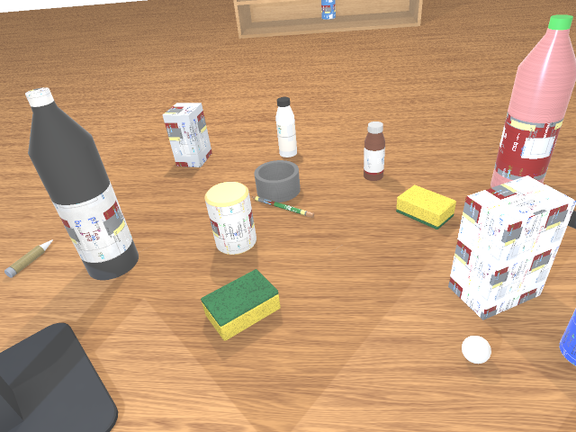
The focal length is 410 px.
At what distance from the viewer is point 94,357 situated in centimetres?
57.4

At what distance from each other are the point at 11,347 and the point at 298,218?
0.499 metres

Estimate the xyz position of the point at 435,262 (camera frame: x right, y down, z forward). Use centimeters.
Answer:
(23.8, 7.5, 66.9)

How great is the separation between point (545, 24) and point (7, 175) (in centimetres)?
210.8

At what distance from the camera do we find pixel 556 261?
2.123 feet

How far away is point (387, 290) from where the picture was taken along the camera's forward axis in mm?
629

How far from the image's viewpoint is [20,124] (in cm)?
135.1

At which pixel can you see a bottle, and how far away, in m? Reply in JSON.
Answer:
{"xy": [285, 128], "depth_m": 0.962}

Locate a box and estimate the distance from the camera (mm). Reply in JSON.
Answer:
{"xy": [508, 244], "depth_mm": 491}

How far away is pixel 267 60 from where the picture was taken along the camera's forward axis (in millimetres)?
1712

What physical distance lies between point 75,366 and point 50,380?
31 mm

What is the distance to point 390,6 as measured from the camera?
7.228ft

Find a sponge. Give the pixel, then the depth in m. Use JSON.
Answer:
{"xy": [240, 303], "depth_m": 0.582}

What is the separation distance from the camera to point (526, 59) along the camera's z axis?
0.683 meters

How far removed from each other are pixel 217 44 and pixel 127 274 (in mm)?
1615

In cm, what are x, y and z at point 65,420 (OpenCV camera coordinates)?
(-26.5, 24.4, 49.2)

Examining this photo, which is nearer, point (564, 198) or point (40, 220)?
point (564, 198)

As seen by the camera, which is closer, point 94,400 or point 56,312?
point 94,400

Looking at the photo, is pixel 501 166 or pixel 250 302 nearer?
pixel 250 302

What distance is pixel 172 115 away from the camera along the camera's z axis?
0.934m
